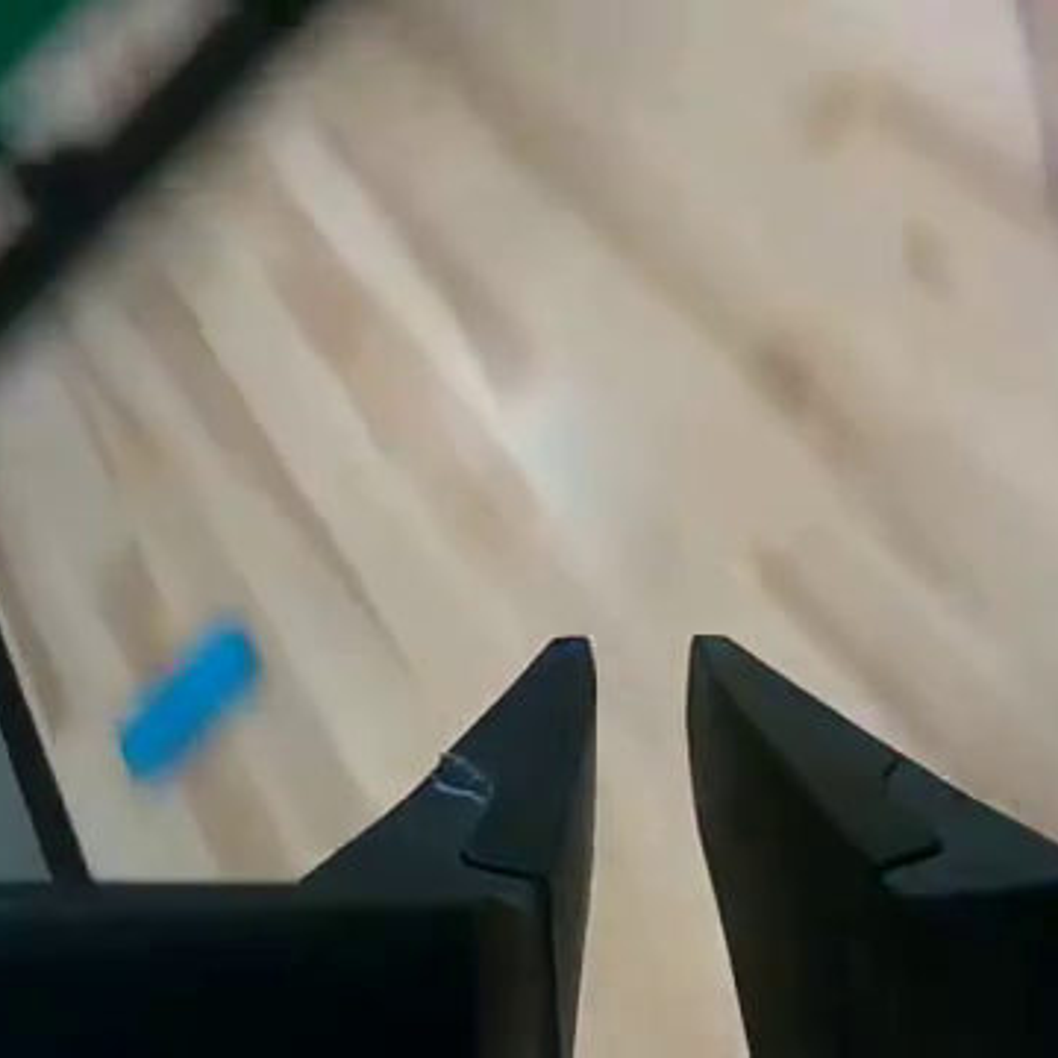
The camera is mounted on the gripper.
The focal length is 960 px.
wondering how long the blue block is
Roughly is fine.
About 81mm
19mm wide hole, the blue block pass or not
No
